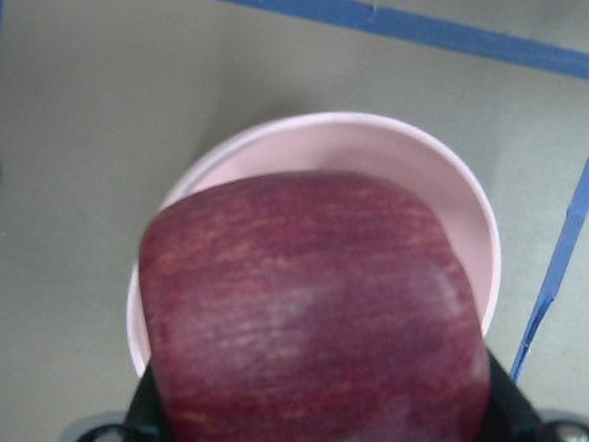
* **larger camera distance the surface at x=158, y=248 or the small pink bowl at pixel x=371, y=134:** The small pink bowl at pixel x=371, y=134.
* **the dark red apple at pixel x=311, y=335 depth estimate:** 11.8 cm.
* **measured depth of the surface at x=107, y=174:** 21.5 cm.
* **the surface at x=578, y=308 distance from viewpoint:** 29.5 cm.
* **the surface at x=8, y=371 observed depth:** 22.8 cm.
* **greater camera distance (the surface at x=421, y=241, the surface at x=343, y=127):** The surface at x=343, y=127.
